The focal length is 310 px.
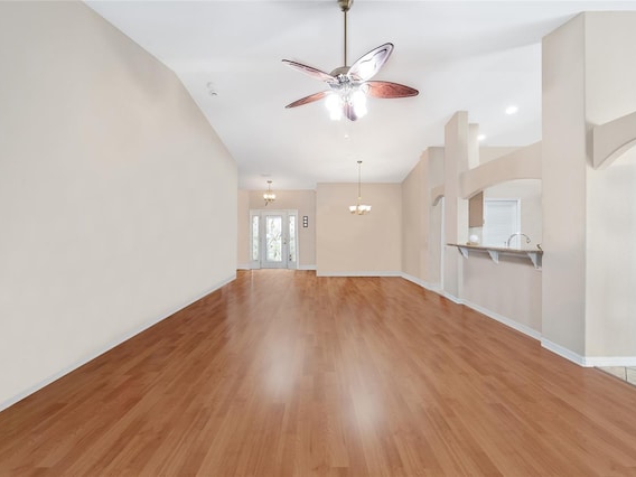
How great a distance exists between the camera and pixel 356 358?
118 inches

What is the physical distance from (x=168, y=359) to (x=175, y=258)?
2113 millimetres

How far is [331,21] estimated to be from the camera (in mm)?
3322

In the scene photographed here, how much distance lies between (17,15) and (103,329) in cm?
269

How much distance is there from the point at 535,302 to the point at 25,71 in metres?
5.31

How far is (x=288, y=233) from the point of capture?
1100cm

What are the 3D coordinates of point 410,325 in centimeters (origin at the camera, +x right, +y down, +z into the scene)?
(124, 117, 414)

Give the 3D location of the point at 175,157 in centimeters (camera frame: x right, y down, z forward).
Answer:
(-217, -124, 470)

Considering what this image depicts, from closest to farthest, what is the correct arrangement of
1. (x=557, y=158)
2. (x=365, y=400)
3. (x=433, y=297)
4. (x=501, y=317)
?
(x=365, y=400) → (x=557, y=158) → (x=501, y=317) → (x=433, y=297)

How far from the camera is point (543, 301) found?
3334 millimetres

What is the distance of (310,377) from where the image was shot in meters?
2.59

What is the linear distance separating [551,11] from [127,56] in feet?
14.6

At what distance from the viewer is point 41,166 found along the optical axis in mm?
2442

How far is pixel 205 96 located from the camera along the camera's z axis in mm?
5199

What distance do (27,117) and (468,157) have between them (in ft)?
19.1

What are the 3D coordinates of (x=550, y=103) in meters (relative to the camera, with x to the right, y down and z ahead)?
(2.45, -1.42, 3.25)

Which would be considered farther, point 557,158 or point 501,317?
point 501,317

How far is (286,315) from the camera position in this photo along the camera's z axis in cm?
471

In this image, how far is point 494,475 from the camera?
1.51 meters

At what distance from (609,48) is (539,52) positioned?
3.59 ft

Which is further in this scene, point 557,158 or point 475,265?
point 475,265

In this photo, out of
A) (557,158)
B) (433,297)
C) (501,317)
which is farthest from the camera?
(433,297)
